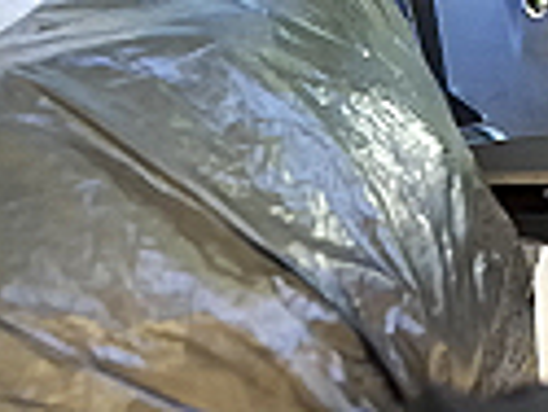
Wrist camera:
> What distance separates the spot at pixel (488,28) from the camera?
52.7 cm
> How far from the camera would you say the spot at pixel (541,116) is?
53.9 cm
> Estimate depth: the spot at pixel (453,94).
49.3 cm
> Compute the depth of the spot at pixel (480,94) in camera coordinates.
50.3 cm
> Estimate how far from the lens the spot at pixel (523,234) is.
24.4 cm
